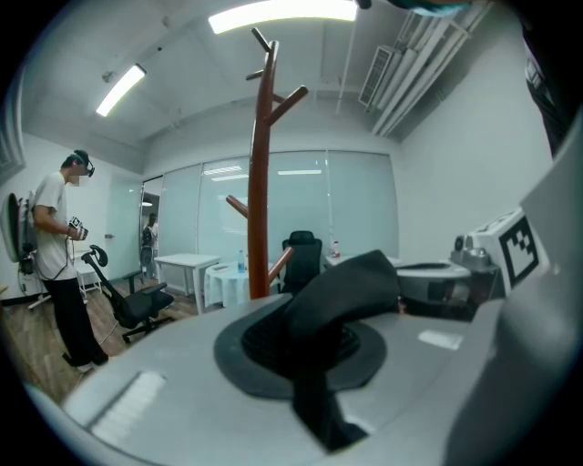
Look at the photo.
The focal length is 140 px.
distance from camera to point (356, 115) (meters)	1.98
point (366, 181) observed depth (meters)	1.94
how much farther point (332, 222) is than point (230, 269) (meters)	0.58
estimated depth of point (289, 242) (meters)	1.79
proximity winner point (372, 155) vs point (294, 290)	point (294, 290)
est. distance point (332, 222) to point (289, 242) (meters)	0.71
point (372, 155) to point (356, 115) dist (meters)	0.89
